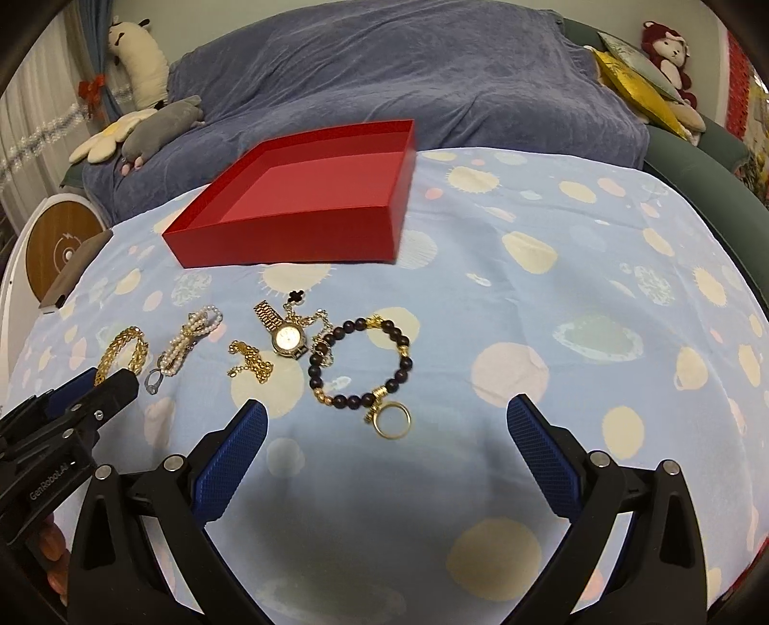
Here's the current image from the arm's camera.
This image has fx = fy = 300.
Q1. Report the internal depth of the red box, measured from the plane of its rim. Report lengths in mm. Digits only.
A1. 47

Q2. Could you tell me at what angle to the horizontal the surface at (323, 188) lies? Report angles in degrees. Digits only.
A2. 1

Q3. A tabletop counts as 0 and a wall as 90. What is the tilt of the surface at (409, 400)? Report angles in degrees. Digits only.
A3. 0

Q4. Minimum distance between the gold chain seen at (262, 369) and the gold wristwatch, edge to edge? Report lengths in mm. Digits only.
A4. 9

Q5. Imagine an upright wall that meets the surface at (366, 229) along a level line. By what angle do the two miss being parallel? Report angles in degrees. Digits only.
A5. 2

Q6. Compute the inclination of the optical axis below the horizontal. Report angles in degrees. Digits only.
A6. 50

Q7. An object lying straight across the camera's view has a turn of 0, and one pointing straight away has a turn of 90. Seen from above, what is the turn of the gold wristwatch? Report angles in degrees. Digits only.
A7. 39

